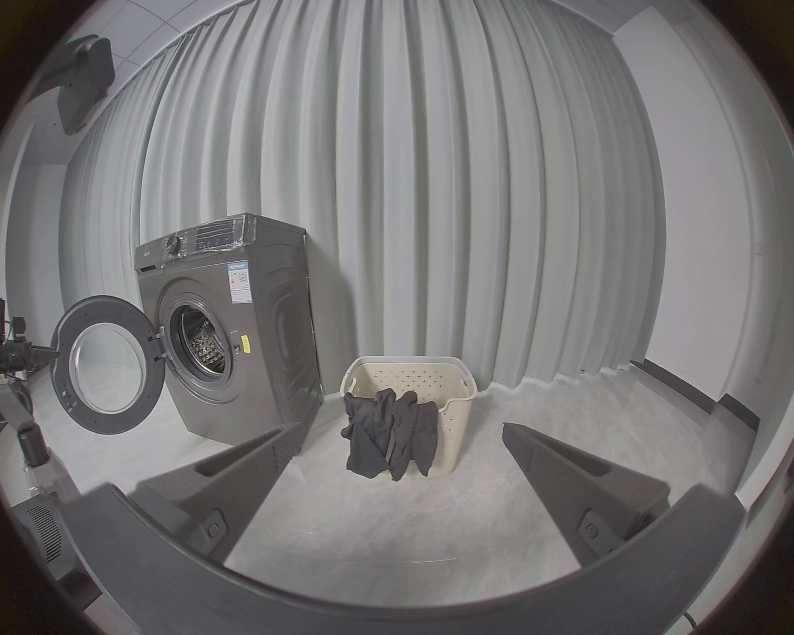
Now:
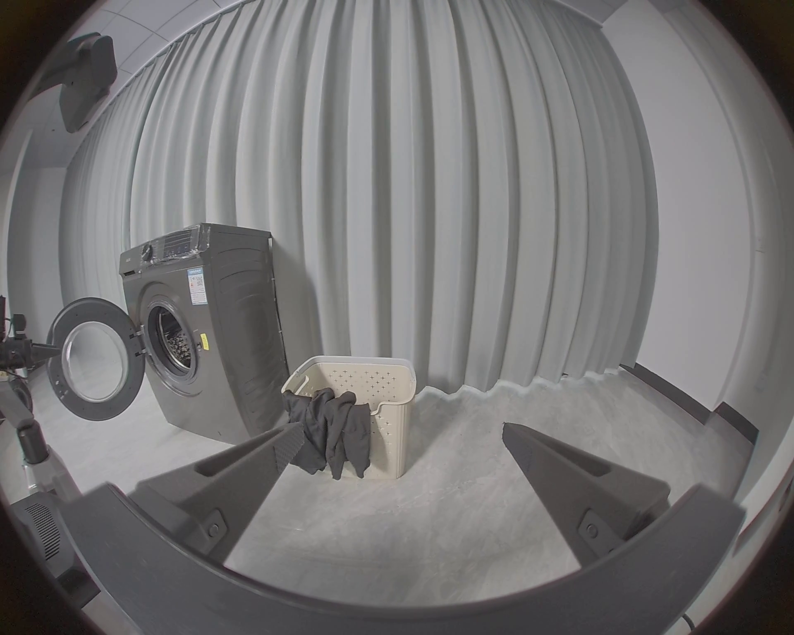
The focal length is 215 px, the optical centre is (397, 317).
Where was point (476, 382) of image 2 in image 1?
[505, 379]
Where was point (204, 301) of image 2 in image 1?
[247, 300]
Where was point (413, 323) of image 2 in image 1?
[451, 323]
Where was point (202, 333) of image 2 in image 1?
[243, 334]
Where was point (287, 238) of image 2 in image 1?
[322, 235]
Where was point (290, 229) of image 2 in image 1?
[325, 226]
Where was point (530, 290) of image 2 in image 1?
[556, 290]
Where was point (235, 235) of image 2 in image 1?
[277, 229]
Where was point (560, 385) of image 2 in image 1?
[579, 380]
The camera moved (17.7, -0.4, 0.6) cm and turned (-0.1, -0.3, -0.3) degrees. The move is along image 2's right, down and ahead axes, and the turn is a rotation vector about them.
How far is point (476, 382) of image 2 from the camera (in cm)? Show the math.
Same point in image 1: (505, 379)
Lens distortion: too large to triangulate
Depth by eye: about 107.7 cm
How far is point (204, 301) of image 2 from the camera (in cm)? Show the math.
Same point in image 1: (247, 300)
Lens distortion: too large to triangulate
Depth by eye: about 50.7 cm
